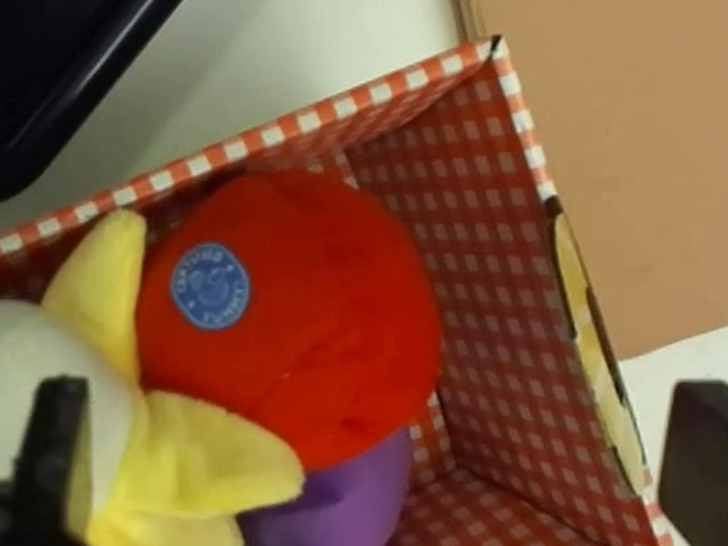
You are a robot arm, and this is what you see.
- In terms of distance to the camera, which is greater: the surface at 493,314 or the surface at 684,244?
= surface at 684,244
- Tell me which of the surface at 474,118 and the surface at 349,440 is more distant from the lens.
= surface at 474,118
- Tell me if the surface at 126,283 is nearer to the camera than 12 centimetres.
= Nope
